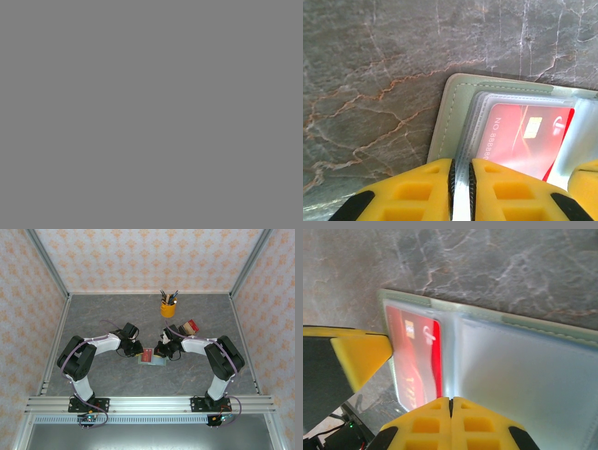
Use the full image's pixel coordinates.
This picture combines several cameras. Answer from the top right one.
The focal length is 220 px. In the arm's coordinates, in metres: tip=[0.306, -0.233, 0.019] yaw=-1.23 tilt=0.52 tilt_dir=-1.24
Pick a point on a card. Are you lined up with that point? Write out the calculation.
Card: pixel (529, 134)
Where the gripper would land: (461, 168)
Gap right in the picture ~ 0.036 m
Gap up in the picture ~ 0.005 m
Picture right, in the arm's axes = (cos(yaw), sin(yaw)) = (cos(-1.23), sin(-1.23)) = (0.334, -0.942)
Picture up, in the arm's axes = (-sin(yaw), cos(yaw)) = (0.942, 0.334)
Move = gap right * picture right + gap up * picture up = 0.036 * (0.334, -0.942) + 0.005 * (0.942, 0.334) = (0.017, -0.032) m
New position = tip + move = (0.306, -0.233) + (0.017, -0.032) = (0.323, -0.265) m
Length of the move = sqrt(0.017**2 + (-0.032)**2) = 0.036 m
Lined up (within 0.02 m)? 0.036 >= 0.02, so no
